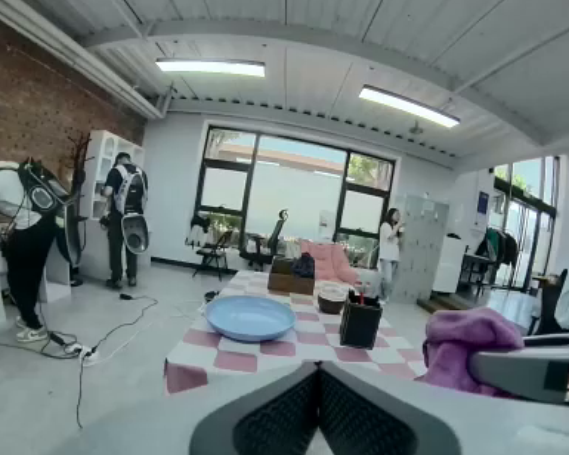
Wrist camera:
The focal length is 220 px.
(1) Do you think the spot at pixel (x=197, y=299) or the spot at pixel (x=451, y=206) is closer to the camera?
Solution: spot at pixel (x=197, y=299)
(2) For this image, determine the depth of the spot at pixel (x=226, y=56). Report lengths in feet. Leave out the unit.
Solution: 7.8
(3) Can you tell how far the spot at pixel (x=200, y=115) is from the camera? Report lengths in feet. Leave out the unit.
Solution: 12.2
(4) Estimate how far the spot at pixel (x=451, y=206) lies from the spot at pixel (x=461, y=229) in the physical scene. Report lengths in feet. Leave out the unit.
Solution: 1.8
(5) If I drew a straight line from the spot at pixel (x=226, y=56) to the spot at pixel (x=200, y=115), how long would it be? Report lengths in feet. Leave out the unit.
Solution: 5.1
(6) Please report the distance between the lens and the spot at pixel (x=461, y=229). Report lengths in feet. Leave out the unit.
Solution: 11.8
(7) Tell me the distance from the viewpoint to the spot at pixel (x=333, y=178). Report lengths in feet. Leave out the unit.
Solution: 13.0
